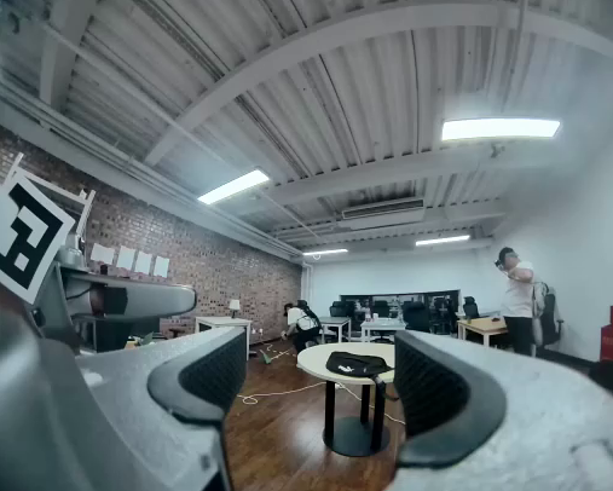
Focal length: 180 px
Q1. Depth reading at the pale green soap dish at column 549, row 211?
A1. Not found.

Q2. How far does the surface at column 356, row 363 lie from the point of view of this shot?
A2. 1.00 m.

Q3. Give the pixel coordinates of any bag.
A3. column 358, row 363

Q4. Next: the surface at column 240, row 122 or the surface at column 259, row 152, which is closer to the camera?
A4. The surface at column 240, row 122.

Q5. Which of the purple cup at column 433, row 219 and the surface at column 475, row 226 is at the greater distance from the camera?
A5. Not found.

